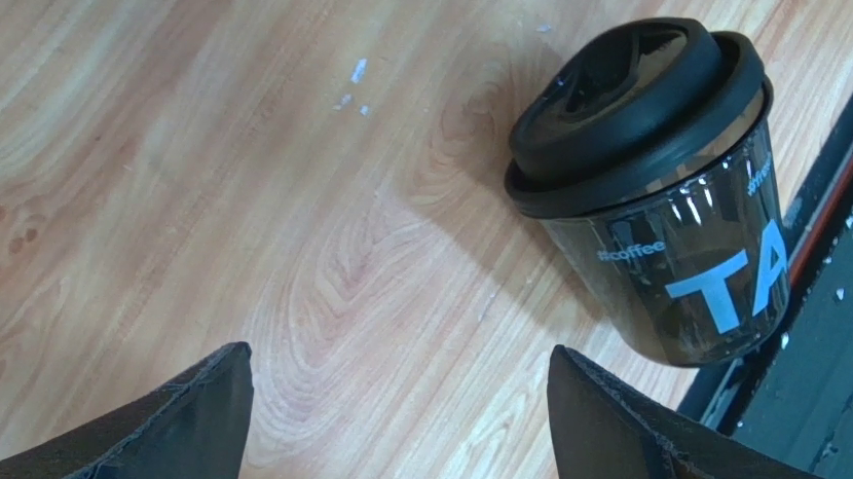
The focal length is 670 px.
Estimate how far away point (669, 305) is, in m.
0.231
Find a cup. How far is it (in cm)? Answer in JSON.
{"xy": [641, 176], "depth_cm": 19.8}
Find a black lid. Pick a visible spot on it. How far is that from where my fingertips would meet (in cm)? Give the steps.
Where the fingertips would meet: at (398, 369), depth ≈ 14.9 cm
Black lid: at (660, 83), depth ≈ 19.5 cm
Forward = object depth − fingertip depth = 19.5 − 14.9 = 4.6 cm
Right of the fingertips ≈ 7.6 cm
Down from the fingertips ≈ -7.8 cm
Straight-line distance = √(forward² + right² + down²) = √(4.6² + 7.6² + (-7.8)²) = 11.8 cm
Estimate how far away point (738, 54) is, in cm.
20.1
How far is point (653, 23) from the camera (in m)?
0.222
